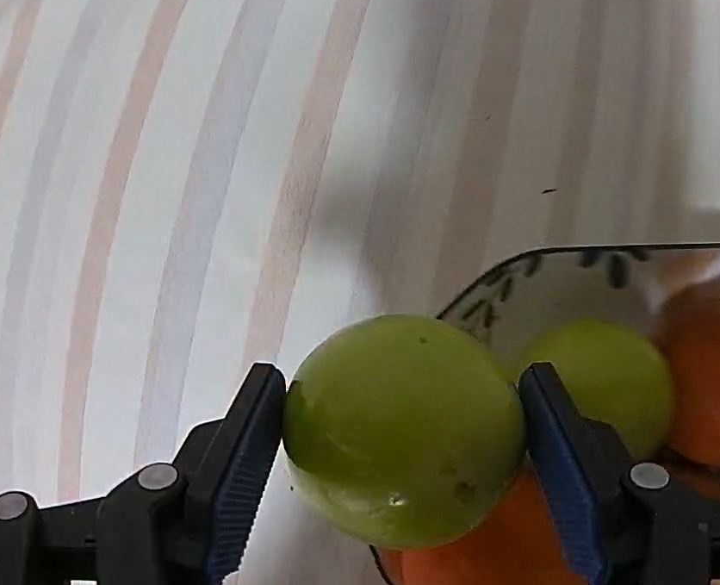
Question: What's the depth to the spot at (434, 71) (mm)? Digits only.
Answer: 190

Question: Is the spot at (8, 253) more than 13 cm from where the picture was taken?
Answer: Yes.

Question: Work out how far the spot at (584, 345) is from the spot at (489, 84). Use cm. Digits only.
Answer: 11.0

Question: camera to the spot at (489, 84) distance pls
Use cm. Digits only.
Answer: 19.0

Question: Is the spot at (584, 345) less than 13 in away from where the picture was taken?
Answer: Yes.

